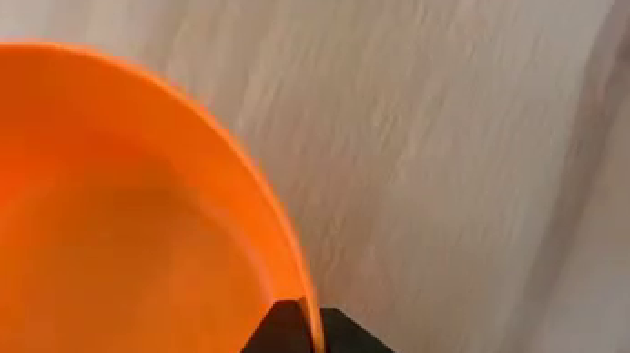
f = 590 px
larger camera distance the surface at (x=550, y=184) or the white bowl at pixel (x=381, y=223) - not in this picture
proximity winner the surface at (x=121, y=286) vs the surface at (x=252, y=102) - the surface at (x=121, y=286)
